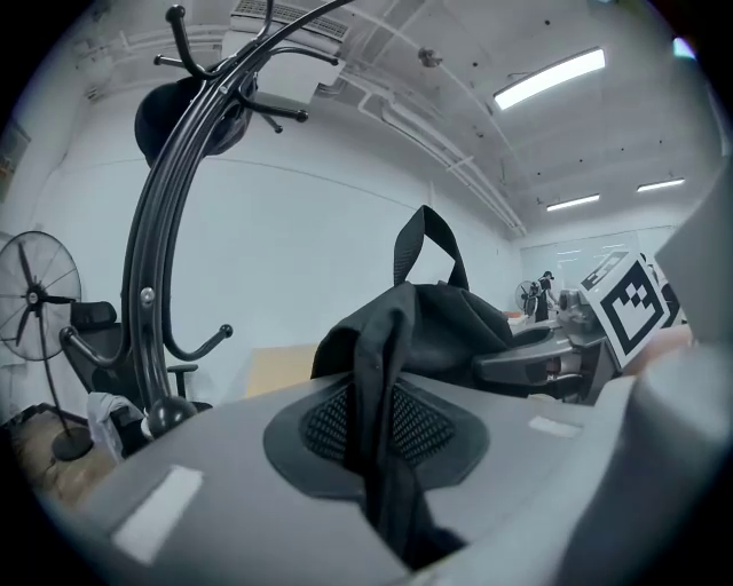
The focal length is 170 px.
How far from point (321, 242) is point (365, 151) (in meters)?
1.14

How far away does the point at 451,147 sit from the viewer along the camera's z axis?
4.714ft

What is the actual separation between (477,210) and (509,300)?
246.2 centimetres

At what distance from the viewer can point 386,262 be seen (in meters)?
1.58

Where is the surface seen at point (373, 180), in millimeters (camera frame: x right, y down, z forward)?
(55, -1079, 1545)

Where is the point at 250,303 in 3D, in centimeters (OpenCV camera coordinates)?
(-77.0, 9.7, 99.8)

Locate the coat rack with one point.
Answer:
(155, 264)

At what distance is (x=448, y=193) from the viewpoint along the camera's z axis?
2252 mm

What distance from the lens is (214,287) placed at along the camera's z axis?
877 mm

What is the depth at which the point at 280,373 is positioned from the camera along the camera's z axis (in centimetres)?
69.8

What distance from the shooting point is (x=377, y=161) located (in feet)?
5.17

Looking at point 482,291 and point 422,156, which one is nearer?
point 422,156

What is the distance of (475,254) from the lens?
2.59 metres

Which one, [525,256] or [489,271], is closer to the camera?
[489,271]

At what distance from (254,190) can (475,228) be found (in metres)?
3.19

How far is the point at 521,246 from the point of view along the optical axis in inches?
144.06

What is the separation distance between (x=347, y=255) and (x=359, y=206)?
1.564 feet

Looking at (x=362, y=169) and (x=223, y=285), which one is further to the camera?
(x=362, y=169)
